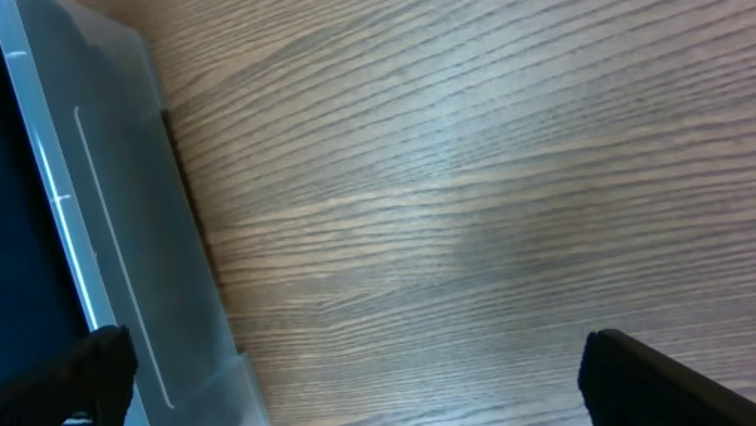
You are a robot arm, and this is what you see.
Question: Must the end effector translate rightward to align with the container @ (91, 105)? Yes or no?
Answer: No.

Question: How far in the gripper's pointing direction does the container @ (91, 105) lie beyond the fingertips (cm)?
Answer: 22.2

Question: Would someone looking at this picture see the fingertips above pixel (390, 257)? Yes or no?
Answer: No.

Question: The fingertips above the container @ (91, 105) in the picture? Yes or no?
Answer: No.

